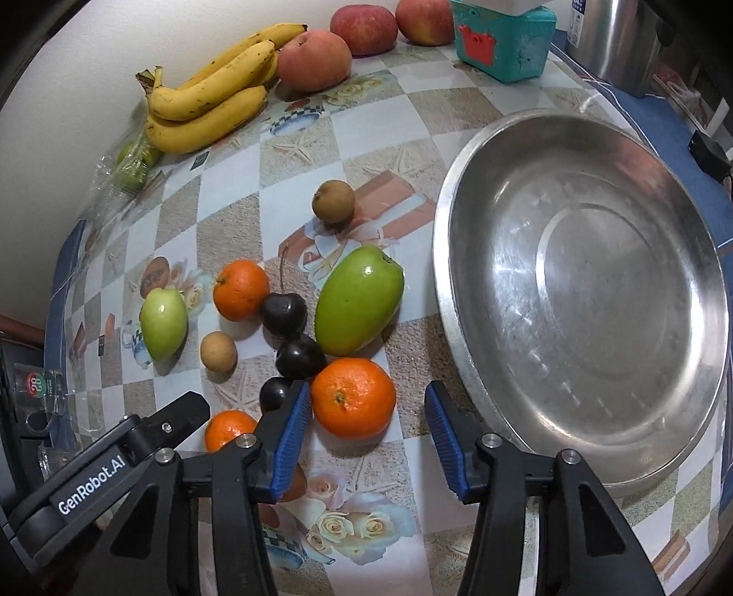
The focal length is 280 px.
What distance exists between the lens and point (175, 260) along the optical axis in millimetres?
206

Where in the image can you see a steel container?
(614, 41)

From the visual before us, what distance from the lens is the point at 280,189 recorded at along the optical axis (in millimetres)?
188

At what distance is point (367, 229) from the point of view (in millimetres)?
166

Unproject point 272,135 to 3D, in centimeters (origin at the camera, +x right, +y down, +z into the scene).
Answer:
(-8.3, -16.2, 20.5)

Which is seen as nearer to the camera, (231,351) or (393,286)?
(393,286)

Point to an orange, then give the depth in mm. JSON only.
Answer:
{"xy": [352, 396], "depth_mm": 118}

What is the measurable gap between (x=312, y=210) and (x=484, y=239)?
0.102m

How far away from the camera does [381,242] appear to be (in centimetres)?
16.3

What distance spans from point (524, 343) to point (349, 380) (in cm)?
9.3

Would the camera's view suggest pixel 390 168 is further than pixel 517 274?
Yes

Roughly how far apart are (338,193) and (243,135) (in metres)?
0.163

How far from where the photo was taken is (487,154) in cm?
12.9

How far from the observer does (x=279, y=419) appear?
0.296 feet

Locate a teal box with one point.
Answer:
(501,39)

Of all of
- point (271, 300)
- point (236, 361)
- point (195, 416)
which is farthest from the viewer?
point (236, 361)

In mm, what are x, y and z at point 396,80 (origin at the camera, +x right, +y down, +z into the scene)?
(29, -217, 191)

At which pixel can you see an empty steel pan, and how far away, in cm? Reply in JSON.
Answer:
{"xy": [582, 293], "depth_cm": 12.8}

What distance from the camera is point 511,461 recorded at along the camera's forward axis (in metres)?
0.062

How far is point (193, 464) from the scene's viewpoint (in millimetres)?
66
